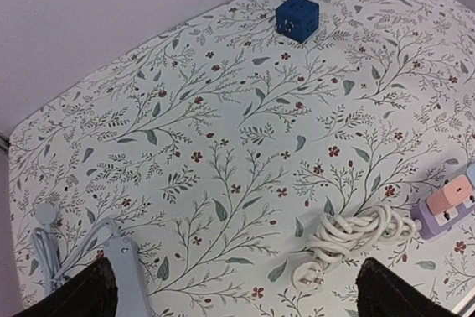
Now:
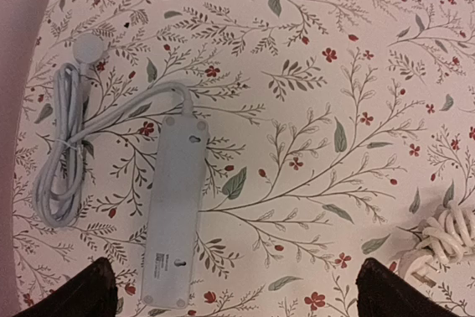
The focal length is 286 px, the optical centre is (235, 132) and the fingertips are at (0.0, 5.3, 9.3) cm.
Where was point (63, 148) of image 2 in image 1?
[52, 284]
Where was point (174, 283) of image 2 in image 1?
out of view
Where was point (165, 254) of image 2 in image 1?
out of view
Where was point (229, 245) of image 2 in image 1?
[175, 310]
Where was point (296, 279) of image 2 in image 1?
out of view
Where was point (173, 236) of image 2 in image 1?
[135, 316]
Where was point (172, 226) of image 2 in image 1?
[131, 309]
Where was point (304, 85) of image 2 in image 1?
[185, 187]
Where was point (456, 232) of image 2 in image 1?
[334, 236]
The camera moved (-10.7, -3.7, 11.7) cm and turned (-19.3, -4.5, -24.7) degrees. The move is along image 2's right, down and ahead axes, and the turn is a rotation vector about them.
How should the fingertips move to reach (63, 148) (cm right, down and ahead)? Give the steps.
In image 1: (52, 284)
Lens distortion: too large to triangulate
Depth ≈ 25.7 cm
Right of the camera ≈ -17.6 cm
Down from the camera ≈ 1.7 cm
Offset = (right, down, depth) - fingertips = (-17.6, 1.7, 25.7) - (0.0, 5.3, 9.3) = (-17.6, -3.6, 16.4) cm
If I closed now, would that point be between the fingertips? no
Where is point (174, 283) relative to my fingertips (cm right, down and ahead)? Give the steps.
In image 1: out of view, so can't triangulate
Depth ≈ 21.6 cm
Right of the camera ≈ -5.1 cm
Down from the camera ≈ 12.7 cm
Offset = (right, down, depth) - fingertips = (-5.1, 12.7, 21.6) - (0.0, 5.3, 9.3) = (-5.1, 7.4, 12.3) cm
If I closed now, would that point be between the fingertips? no
